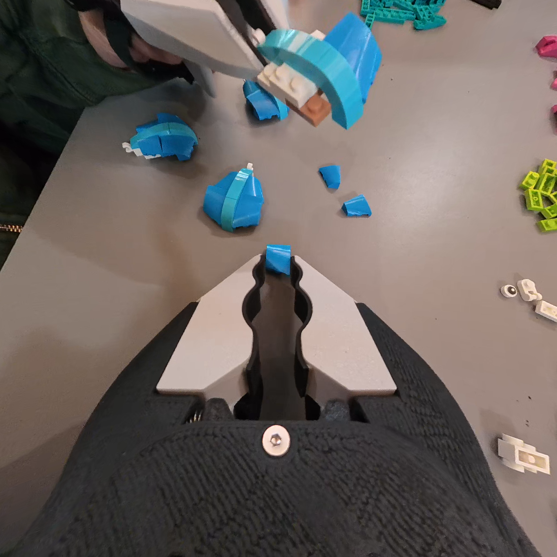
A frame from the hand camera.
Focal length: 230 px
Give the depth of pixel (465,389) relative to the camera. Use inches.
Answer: From where the picture was taken, pixel (465,389) is about 5.3 inches away.
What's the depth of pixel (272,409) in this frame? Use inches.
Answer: In this image, the depth of pixel (272,409) is roughly 5.2 inches.
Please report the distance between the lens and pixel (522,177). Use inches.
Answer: Pixel (522,177) appears at a camera distance of 7.1 inches.
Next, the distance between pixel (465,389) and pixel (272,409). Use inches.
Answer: Pixel (465,389) and pixel (272,409) are 4.4 inches apart.
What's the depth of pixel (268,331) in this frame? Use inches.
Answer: In camera coordinates, pixel (268,331) has a depth of 5.7 inches.
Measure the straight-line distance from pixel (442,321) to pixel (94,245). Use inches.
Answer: The 3D distance between pixel (442,321) and pixel (94,245) comes to 9.3 inches.
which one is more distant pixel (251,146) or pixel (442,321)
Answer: Of pixel (251,146) and pixel (442,321), the one with the larger depth is pixel (251,146).
